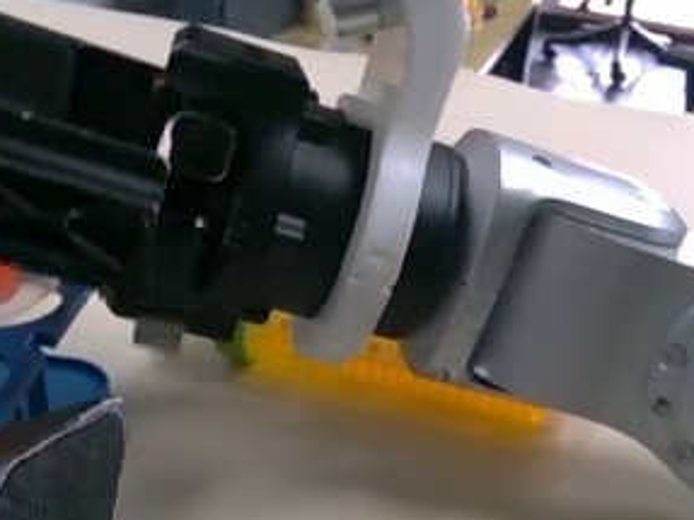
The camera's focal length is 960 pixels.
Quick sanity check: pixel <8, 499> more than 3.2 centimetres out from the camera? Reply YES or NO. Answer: YES
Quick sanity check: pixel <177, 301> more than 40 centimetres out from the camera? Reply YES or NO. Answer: NO
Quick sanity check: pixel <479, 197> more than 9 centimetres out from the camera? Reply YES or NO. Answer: YES
